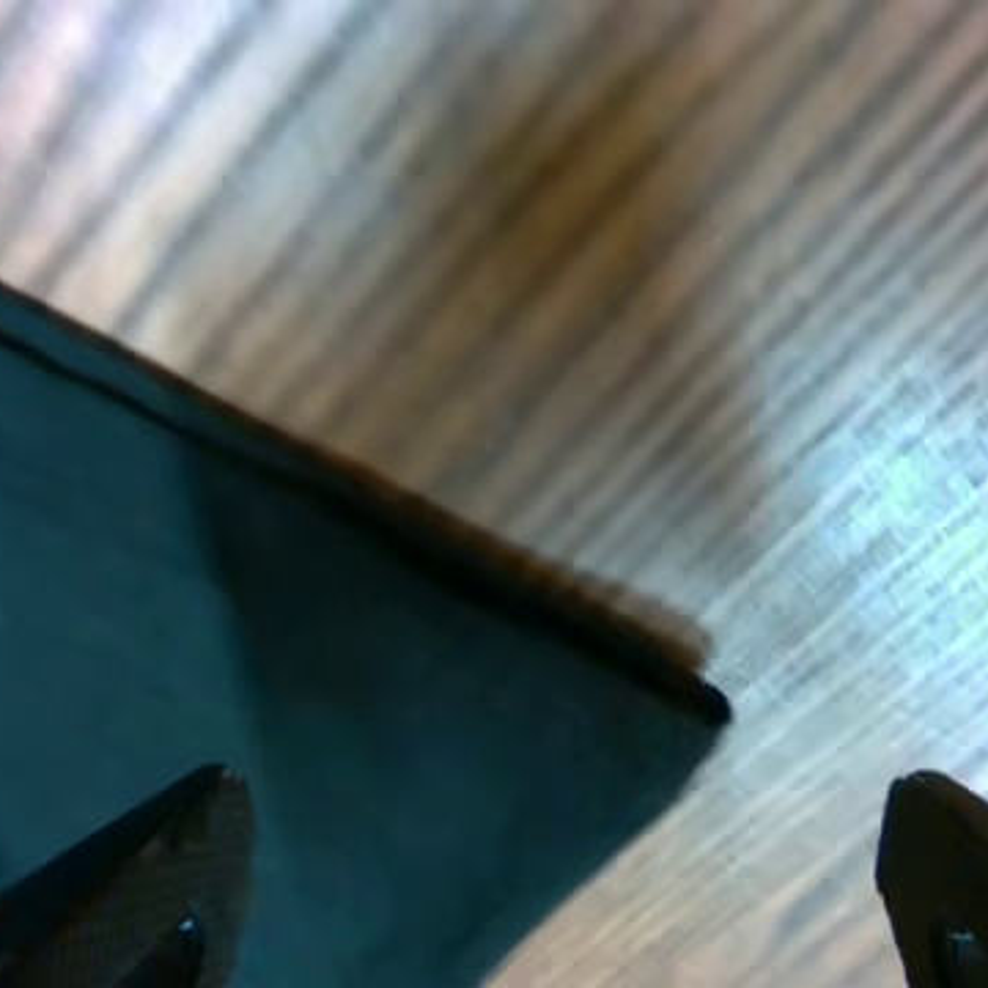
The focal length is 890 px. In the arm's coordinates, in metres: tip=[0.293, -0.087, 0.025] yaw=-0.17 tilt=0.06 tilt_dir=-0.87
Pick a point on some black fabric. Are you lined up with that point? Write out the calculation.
Black fabric: pixel (59, 594)
Where the gripper would land: (555, 634)
Offset right in the image ≈ -0.067 m
Offset up in the image ≈ 0.008 m
Image right, in the arm's axes = (cos(yaw), sin(yaw)) = (cos(-0.17), sin(-0.17)) = (0.986, -0.169)
Image up, in the arm's axes = (-sin(yaw), cos(yaw)) = (0.169, 0.986)
Move = offset right × image right + offset up × image up = -0.067 × (0.986, -0.169) + 0.008 × (0.169, 0.986) = (-0.065, 0.019) m
Goal = tip + move = (0.293, -0.087) + (-0.065, 0.019) = (0.228, -0.068) m
Length of the move = √((-0.065)² + 0.019²) = 0.068 m
Lined up (within 0.02 m)? 0.068 ≥ 0.02, so no
